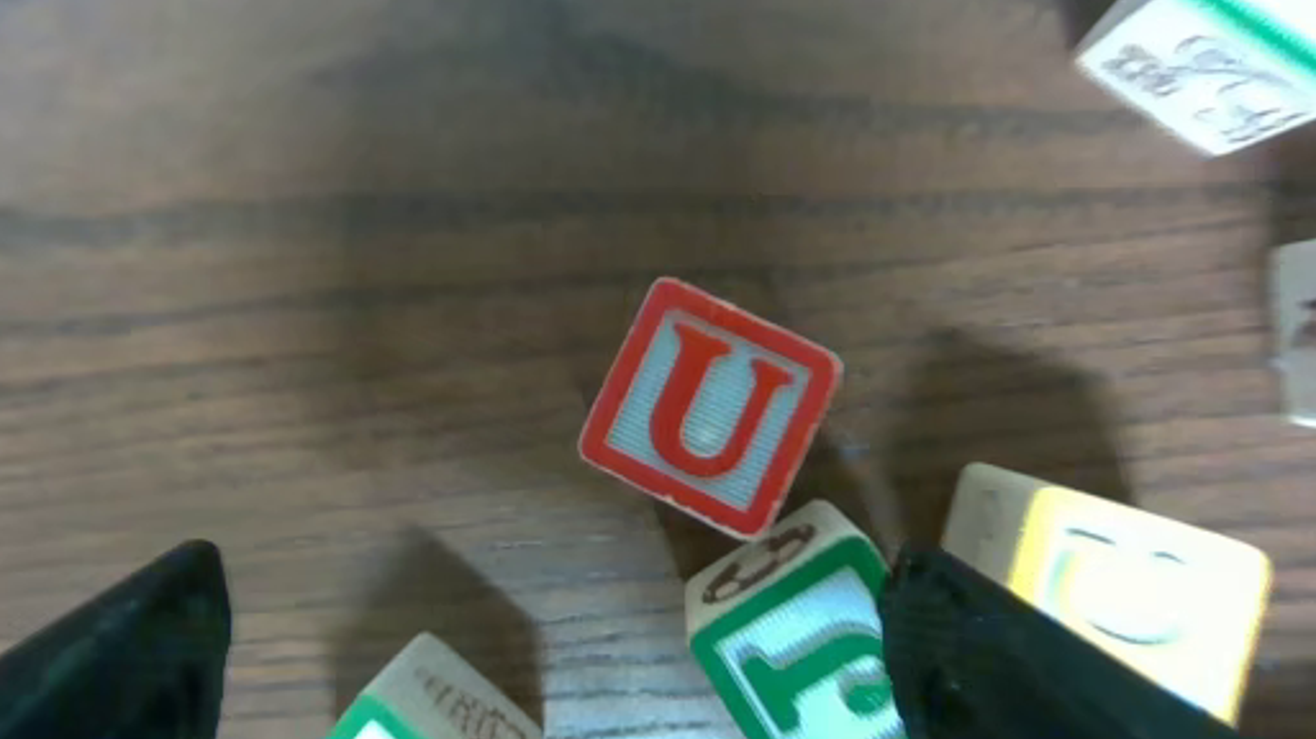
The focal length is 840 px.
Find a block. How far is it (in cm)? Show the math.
Position in the image: (709, 409)
Edge pixels: (614, 362), (803, 454)
Size in pixels = sqrt((803 - 614)^2 + (454 - 362)^2) = 210 px
Physical size ≈ 3.0 cm
Distance = focal length * physical size / size in pixels = 840 * 3.0 / 210 = 12.0 cm
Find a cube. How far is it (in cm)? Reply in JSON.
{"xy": [783, 601], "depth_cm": 11.8}
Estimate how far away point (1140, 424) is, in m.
0.140
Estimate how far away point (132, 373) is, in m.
0.170
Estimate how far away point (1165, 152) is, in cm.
14.3
